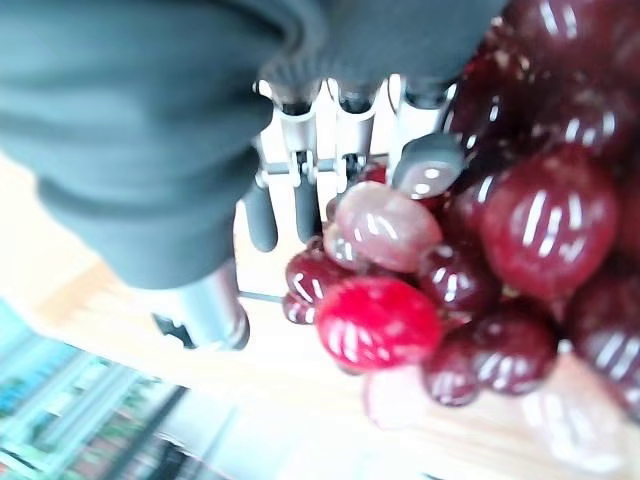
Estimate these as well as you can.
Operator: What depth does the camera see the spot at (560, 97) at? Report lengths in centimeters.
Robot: approx. 8.8 cm
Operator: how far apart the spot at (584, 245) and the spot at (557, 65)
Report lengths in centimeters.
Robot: approx. 5.3 cm
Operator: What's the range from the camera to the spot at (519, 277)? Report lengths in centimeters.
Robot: approx. 8.7 cm
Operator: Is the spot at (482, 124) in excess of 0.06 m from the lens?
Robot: yes
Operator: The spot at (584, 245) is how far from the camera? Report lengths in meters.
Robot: approx. 0.077 m
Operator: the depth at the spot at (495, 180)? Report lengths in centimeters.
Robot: approx. 9.1 cm
